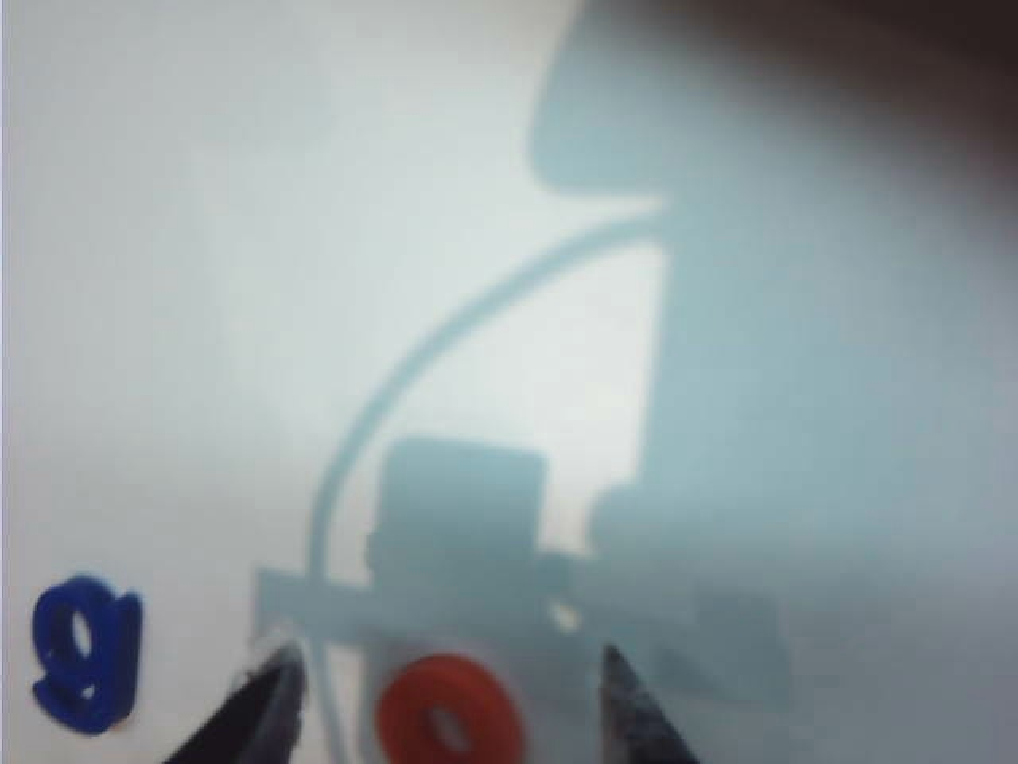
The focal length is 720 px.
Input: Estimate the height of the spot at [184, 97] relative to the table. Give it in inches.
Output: 0.0
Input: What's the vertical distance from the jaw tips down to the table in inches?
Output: 1.0
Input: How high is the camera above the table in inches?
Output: 4.3
